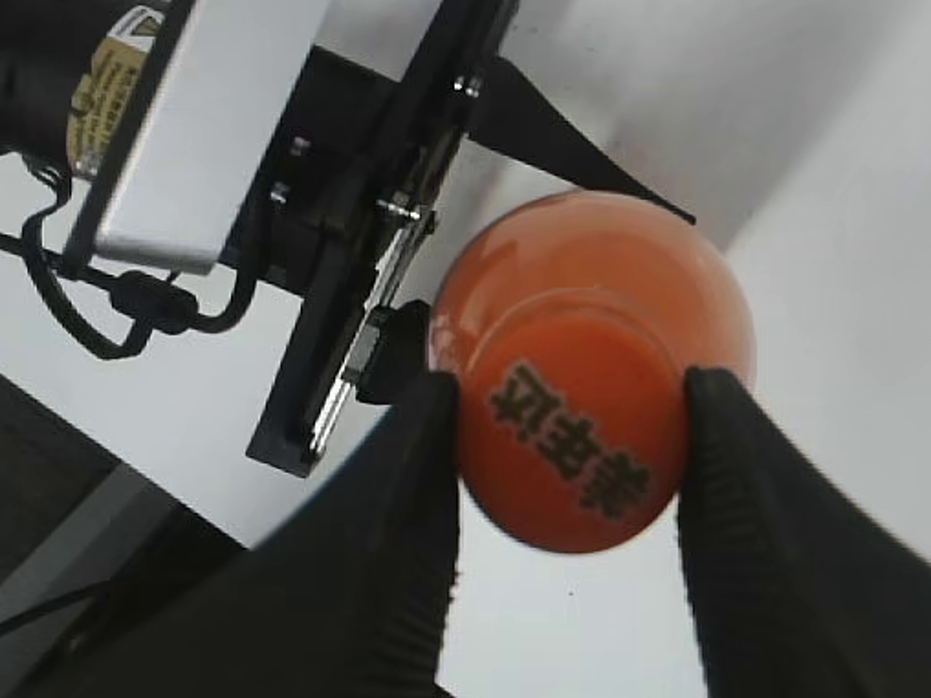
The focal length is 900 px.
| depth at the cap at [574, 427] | 106 millimetres. |
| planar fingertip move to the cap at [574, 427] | 0 millimetres to the left, then 11 millimetres up. |
